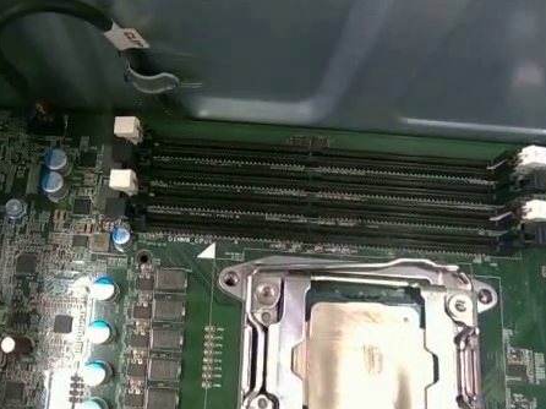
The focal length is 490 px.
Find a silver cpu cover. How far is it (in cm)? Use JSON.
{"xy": [362, 370], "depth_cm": 16.5}
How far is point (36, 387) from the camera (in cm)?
16.8
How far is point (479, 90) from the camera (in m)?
0.164
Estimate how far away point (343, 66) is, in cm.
15.8
